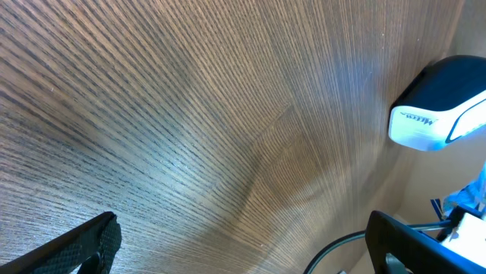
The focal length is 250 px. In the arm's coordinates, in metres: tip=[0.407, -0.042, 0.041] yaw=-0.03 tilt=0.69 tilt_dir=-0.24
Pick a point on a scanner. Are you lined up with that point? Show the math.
Scanner: at (437, 103)
Where the gripper would land, going straight down: (176, 155)
Offset right in the picture ≈ 0.288 m
Offset up in the picture ≈ -0.037 m, ignoring height (the point only appears above the landing spot because of the viewpoint)
Picture right, in the arm's axes = (cos(yaw), sin(yaw)) = (cos(-0.03), sin(-0.03)) = (1.000, -0.030)
Picture up, in the arm's axes = (-sin(yaw), cos(yaw)) = (0.030, 1.000)
Move = offset right × picture right + offset up × picture up = 0.288 × (1.000, -0.030) + (-0.037) × (0.030, 1.000) = (0.287, -0.046) m
Goal = tip + move = (0.407, -0.042) + (0.287, -0.046) = (0.694, -0.088) m
Length of the move = √(0.287² + (-0.046)²) = 0.291 m
Lined up (within 0.02 m)? 0.291 ≥ 0.02, so no
